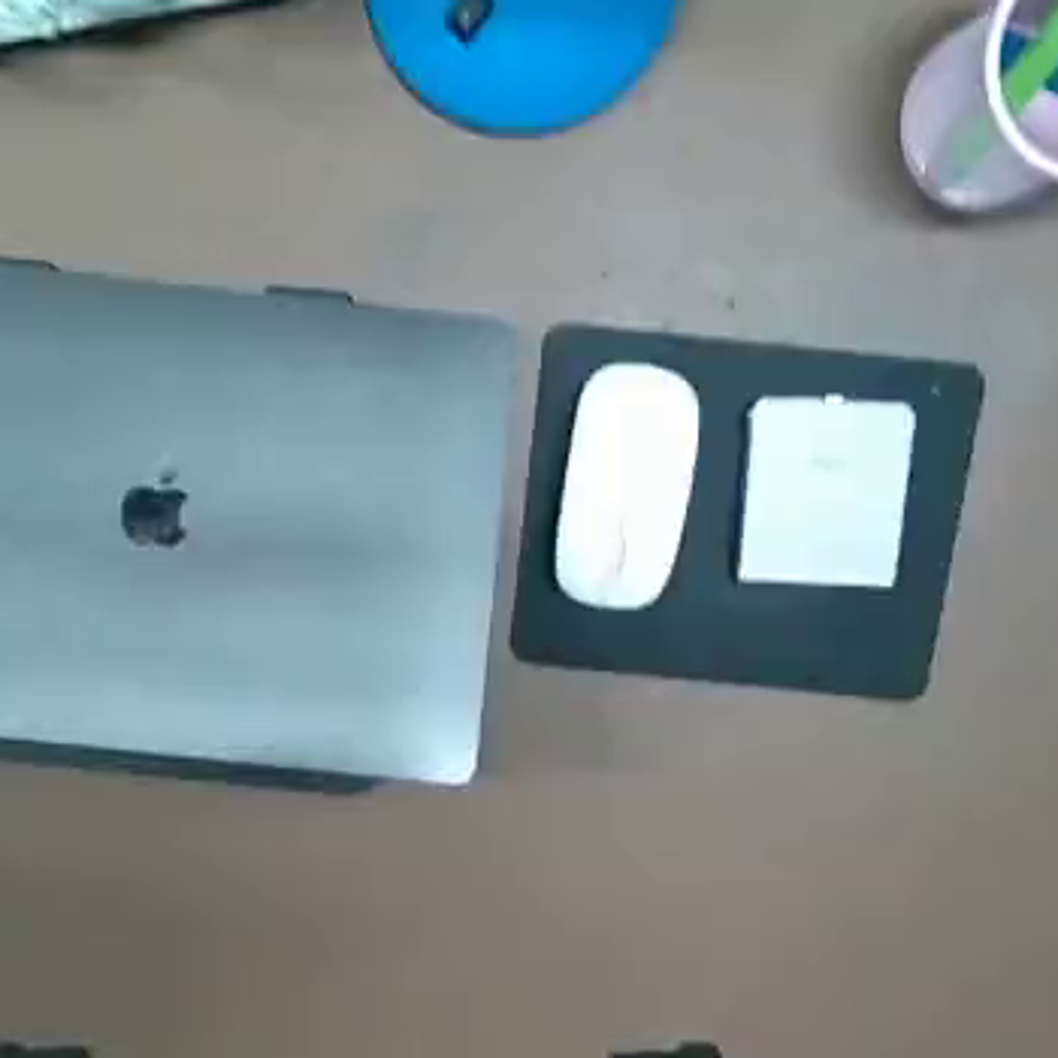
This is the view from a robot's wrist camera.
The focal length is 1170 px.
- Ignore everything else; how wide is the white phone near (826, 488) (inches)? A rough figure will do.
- Something like 3 in.
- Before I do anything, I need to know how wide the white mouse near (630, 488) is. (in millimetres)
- I'd put it at 60 mm.
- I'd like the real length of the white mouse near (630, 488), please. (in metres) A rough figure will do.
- Approximately 0.11 m.
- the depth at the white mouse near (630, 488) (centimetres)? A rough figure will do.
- I'd estimate 54 cm.
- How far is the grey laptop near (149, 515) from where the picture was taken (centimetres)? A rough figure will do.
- Estimated at 51 cm.
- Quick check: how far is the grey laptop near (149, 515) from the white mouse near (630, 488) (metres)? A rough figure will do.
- About 0.22 m, straight-line.
